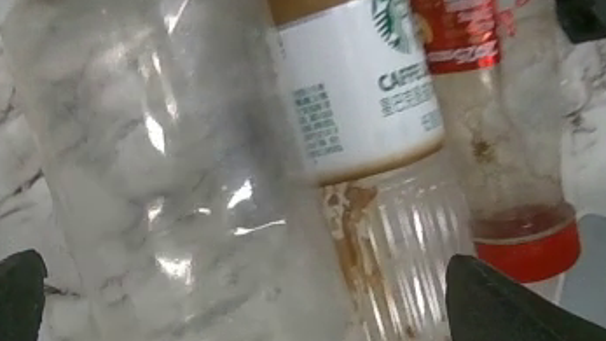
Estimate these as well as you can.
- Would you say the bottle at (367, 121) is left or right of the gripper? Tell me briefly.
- Relative to the gripper, the bottle at (367, 121) is on the right.
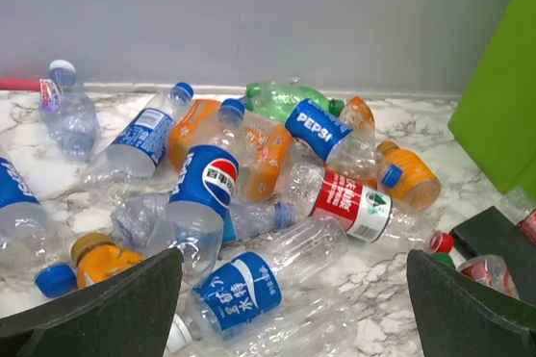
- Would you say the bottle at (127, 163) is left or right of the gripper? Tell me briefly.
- Relative to the gripper, the bottle at (127, 163) is on the left.
